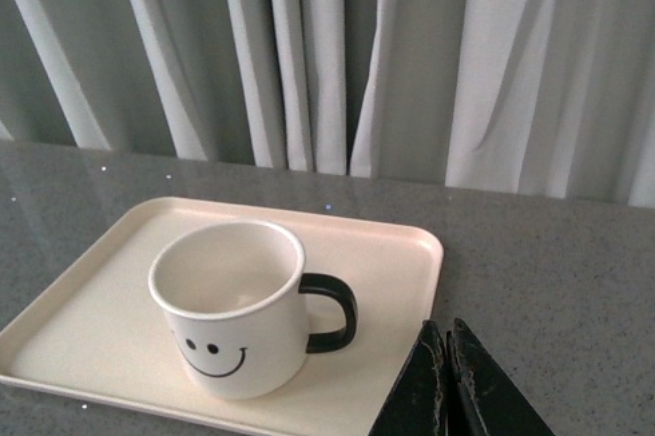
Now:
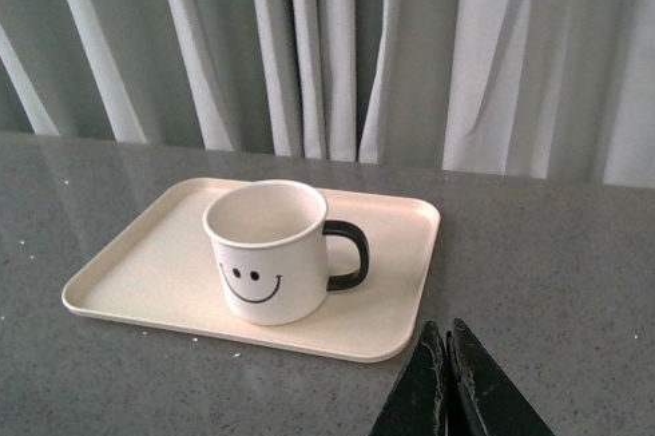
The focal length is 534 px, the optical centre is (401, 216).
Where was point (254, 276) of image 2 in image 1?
[212, 349]
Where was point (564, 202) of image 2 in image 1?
[587, 229]
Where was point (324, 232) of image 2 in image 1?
[300, 290]
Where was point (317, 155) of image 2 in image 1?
[302, 167]
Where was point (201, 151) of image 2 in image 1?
[171, 161]
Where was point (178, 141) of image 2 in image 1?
[147, 147]
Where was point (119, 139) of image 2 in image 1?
[80, 145]
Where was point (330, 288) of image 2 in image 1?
[311, 350]
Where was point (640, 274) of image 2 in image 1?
out of view
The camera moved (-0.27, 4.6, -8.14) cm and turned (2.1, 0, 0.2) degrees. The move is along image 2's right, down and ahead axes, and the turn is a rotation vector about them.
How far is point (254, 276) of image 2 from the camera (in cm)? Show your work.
Same point in image 1: (212, 349)
Lens distortion: small
Corrected for the turn = (212, 349) rotated by (-2.1, 0, -0.2) degrees = (211, 371)
Shift in y = 371 − 276 = 95 px
Pixels from centre = 371 − 216 = 155 px
Depth = (focal length × move down − pixels from centre × move ahead) ÷ shift = (534 × 4.6 − 155 × (-8.14)) ÷ 95 = (2456.4 − (-1261.7)) ÷ 95 = 3718.1 ÷ 95 = 39.1 cm
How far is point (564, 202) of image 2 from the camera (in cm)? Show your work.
Same point in image 1: (587, 229)
Lens distortion: small
Corrected for the turn = (587, 229) rotated by (-2.1, 0, -0.2) degrees = (587, 248)
Shift in y = 248 − 202 = 46 px
Pixels from centre = 248 − 216 = 32 px
Depth = (focal length × move down − pixels from centre × move ahead) ÷ shift = (534 × 4.6 − 32 × (-8.14)) ÷ 46 = (2456.4 − (-260.48)) ÷ 46 = 2716.88 ÷ 46 = 59.1 cm
